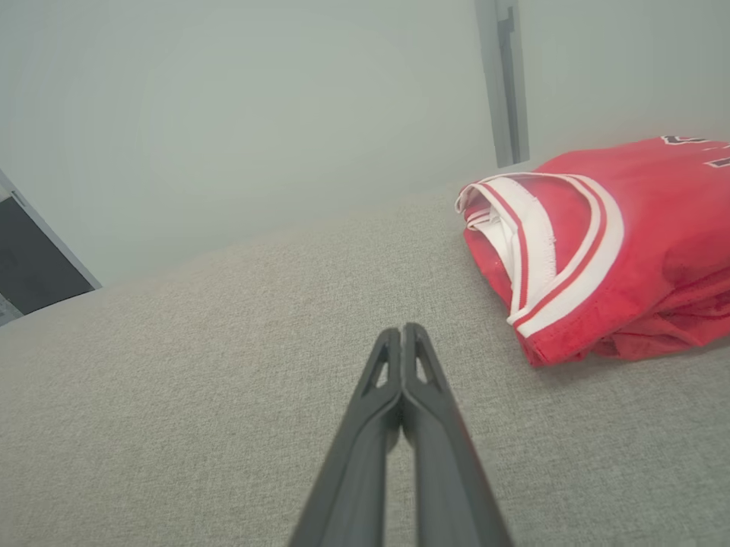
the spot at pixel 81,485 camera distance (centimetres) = 24
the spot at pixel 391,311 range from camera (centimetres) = 26
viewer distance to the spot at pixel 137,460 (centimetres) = 24
